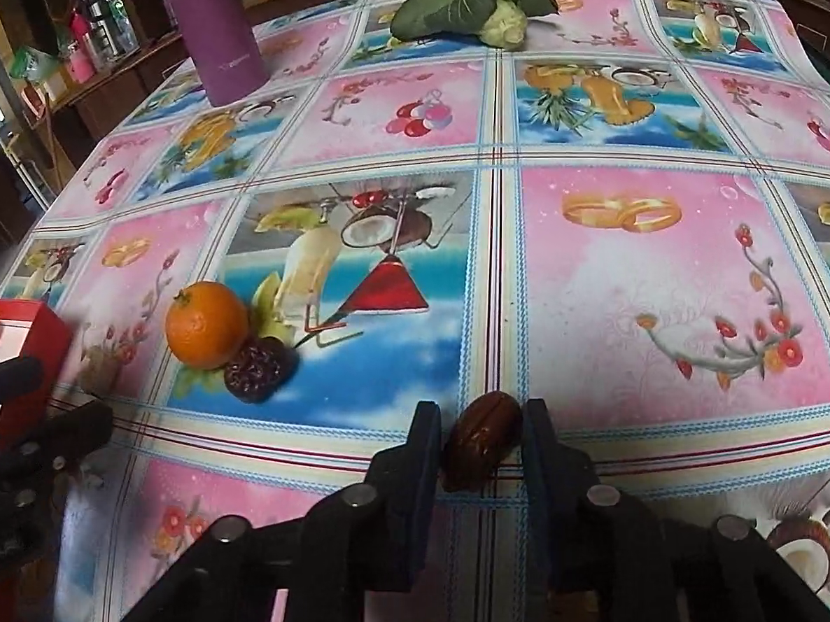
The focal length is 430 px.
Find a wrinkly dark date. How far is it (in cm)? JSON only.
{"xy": [488, 432], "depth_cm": 11.6}
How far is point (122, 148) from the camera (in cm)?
31.0
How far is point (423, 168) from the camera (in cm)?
20.9
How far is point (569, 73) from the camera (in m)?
0.270
